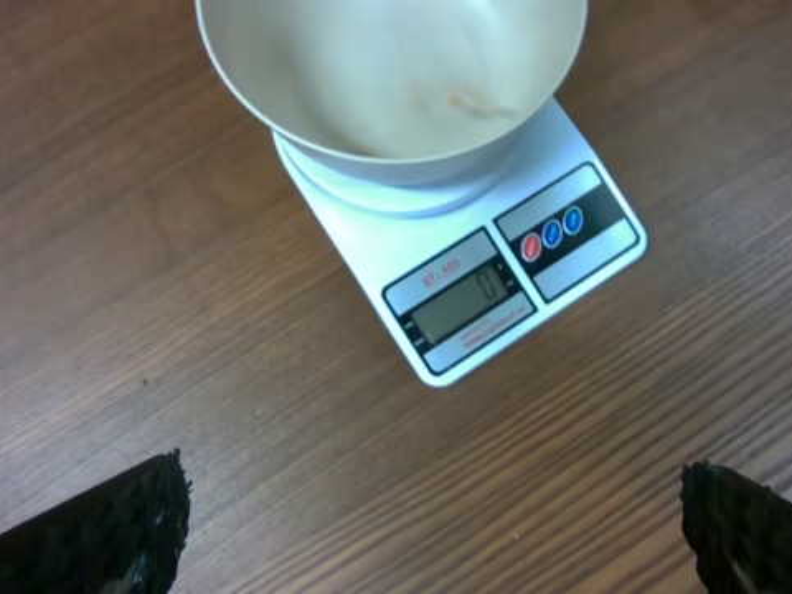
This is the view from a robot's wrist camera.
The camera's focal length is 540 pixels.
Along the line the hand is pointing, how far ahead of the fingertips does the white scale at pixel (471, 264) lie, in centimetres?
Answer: 19.9 centimetres.
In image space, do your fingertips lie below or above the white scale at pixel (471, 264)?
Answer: Below.
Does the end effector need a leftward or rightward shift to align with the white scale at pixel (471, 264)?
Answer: Right.
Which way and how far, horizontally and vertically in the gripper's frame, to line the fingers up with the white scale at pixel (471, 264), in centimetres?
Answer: Right 1.3 centimetres and down 4.0 centimetres.
